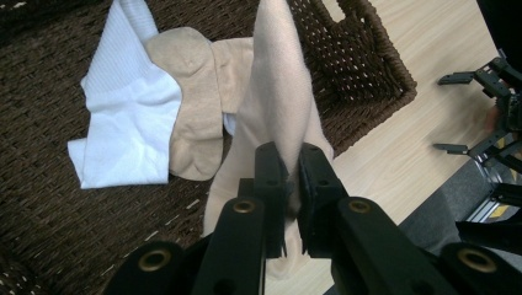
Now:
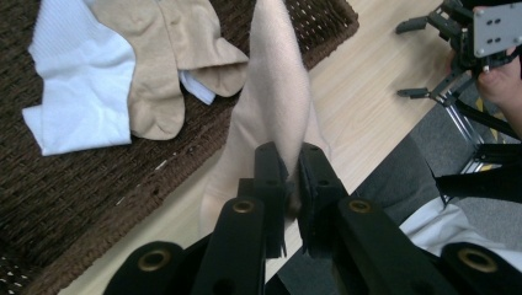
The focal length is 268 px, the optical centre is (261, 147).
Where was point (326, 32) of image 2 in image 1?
[378, 91]
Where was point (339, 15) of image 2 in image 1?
[396, 80]
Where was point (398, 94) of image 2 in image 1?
[434, 146]
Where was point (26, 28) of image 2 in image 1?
[80, 61]
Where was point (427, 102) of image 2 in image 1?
[463, 157]
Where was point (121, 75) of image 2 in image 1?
[165, 114]
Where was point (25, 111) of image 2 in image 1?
[70, 143]
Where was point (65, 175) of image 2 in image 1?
[99, 208]
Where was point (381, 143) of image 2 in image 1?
[411, 194]
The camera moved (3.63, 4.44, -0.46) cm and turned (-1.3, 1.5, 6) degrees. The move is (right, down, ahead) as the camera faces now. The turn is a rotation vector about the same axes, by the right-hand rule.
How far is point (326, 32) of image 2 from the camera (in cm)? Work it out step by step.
Same point in image 1: (378, 91)
Lens distortion: small
Corrected for the turn = (378, 91) rotated by (1.3, -1.5, -6) degrees = (364, 74)
Disparity in y = 74 - 32 = 42 px
Pixels from centre = 74 - 147 = -73 px
Depth = (focal length * move down - pixels from centre * move ahead) / disparity = (268 * 4.44 - (-73) * (-0.46)) / 42 = (1189.92 - 33.58) / 42 = 1156.34 / 42 = 27.5 cm
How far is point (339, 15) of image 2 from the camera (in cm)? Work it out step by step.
Same point in image 1: (396, 80)
Lens distortion: small
Corrected for the turn = (396, 80) rotated by (1.3, -1.5, -6) degrees = (380, 61)
Disparity in y = 61 - 15 = 46 px
Pixels from centre = 61 - 147 = -86 px
Depth = (focal length * move down - pixels from centre * move ahead) / disparity = (268 * 4.44 - (-86) * (-0.46)) / 46 = (1189.92 - 39.56) / 46 = 1150.36 / 46 = 25.0 cm
